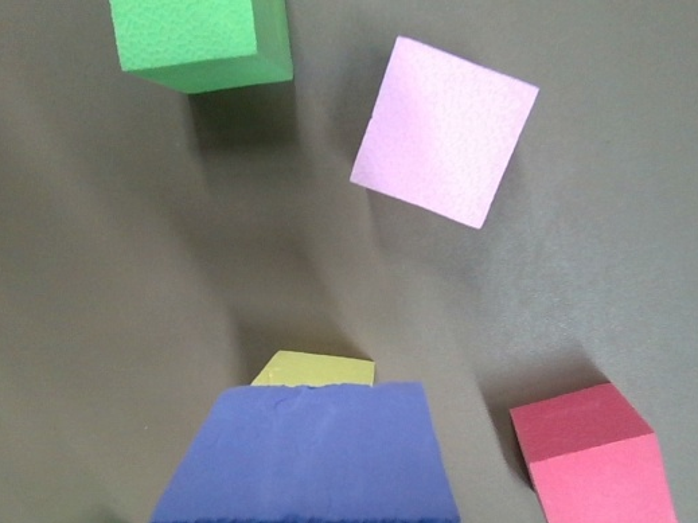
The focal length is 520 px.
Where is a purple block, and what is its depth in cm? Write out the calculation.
Pixel: (305, 520)
Edge pixels: (153, 514), (457, 514)
Apparent span = 457 − 153 = 304 px
Physical span ≈ 6.0 cm
Depth = focal length × physical span / apparent span = 520 × 6.0 / 304 = 10.3 cm
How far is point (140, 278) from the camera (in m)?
0.307
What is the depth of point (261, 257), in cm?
29.6
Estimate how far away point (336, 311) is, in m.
0.300
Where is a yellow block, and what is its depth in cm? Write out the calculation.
Pixel: (291, 369)
Edge pixels: (264, 368), (374, 368)
Apparent span = 374 − 264 = 110 px
Physical span ≈ 6.2 cm
Depth = focal length × physical span / apparent span = 520 × 6.2 / 110 = 29.3 cm
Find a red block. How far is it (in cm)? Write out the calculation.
Pixel: (592, 453)
Edge pixels: (535, 488), (661, 454)
Apparent span = √((661 − 535)² + (488 − 454)²) = 131 px
Physical span ≈ 5.9 cm
Depth = focal length × physical span / apparent span = 520 × 5.9 / 131 = 23.4 cm
